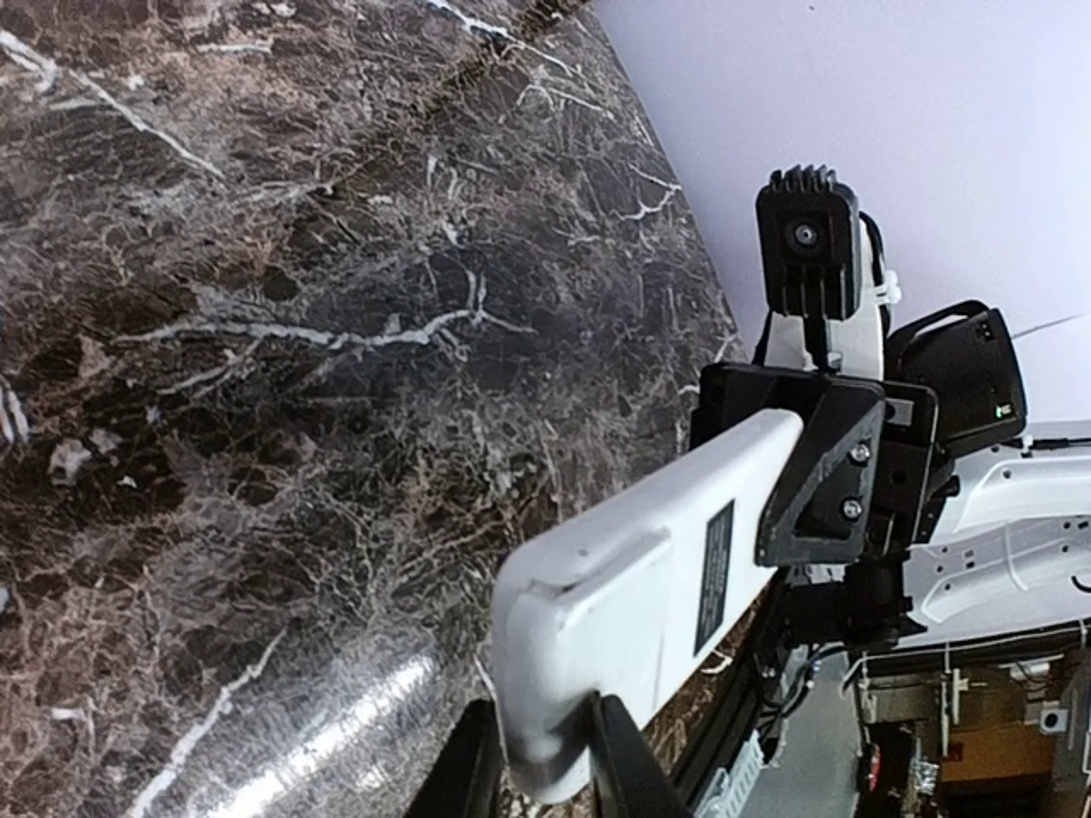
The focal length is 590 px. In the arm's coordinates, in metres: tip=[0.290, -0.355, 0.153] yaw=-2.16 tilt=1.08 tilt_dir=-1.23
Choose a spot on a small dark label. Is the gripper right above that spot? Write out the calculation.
Small dark label: pixel (718, 541)
Going straight down, the gripper lands at: (545, 721)
Gap right in the picture ≈ 0.046 m
Gap up in the picture ≈ 0.034 m
Picture right, in the arm's axes = (cos(yaw), sin(yaw)) = (cos(-2.16), sin(-2.16)) = (-0.556, -0.831)
Picture up, in the arm's axes = (-sin(yaw), cos(yaw)) = (0.831, -0.556)
Move = gap right × picture right + gap up × picture up = 0.046 × (-0.556, -0.831) + 0.034 × (0.831, -0.556) = (0.003, -0.057) m
Goal = tip + move = (0.290, -0.355) + (0.003, -0.057) = (0.293, -0.412) m
Length of the move = √(0.003² + (-0.057)²) = 0.057 m
Lined up (within 0.02 m)? 0.057 ≥ 0.02, so no
